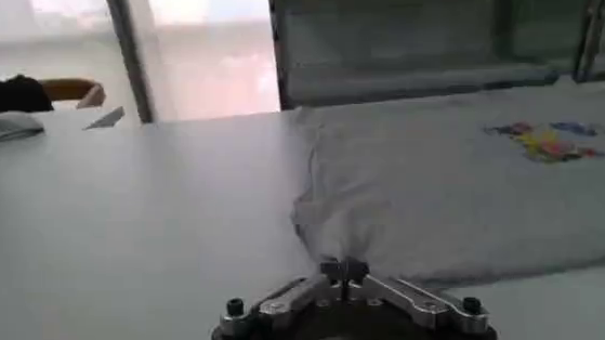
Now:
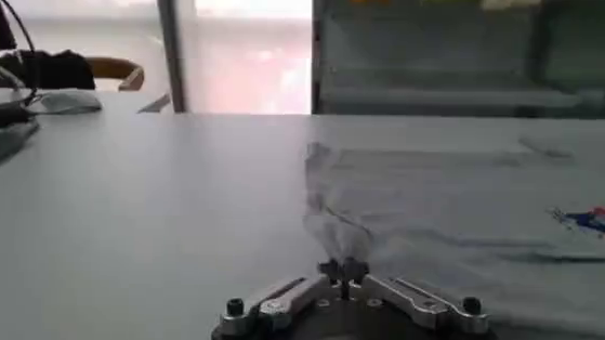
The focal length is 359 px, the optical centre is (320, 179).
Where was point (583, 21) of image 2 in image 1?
out of view
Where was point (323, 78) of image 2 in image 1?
[289, 75]
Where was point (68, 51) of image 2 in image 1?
[20, 76]
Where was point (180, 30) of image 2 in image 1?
[138, 43]
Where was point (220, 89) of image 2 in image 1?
[187, 99]
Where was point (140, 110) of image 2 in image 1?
[88, 127]
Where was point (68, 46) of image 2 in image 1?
[21, 70]
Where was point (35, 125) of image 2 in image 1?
out of view
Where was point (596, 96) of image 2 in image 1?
[565, 66]
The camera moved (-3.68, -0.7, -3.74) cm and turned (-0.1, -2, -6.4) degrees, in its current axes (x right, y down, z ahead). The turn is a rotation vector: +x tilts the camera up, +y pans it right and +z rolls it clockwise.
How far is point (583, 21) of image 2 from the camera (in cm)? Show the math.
In image 1: out of view, so can't triangulate
Estimated depth ~ 123.7 cm
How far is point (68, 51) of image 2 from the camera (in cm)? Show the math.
In image 1: (20, 76)
Lens distortion: small
Without the rotation = (20, 76) rotated by (0.1, 2, 6.4) degrees = (53, 47)
Shift in x = 53 - 68 = -15 px
Pixels from centre = 53 - 320 = -267 px
Depth = (focal length * move right - pixels from centre * move ahead) / shift = (359 * (-3.68) - (-267) * (-3.74)) / (-15) = (-1321.12 - 998.58) / (-15) = -2319.7 / (-15) = 154.6 cm
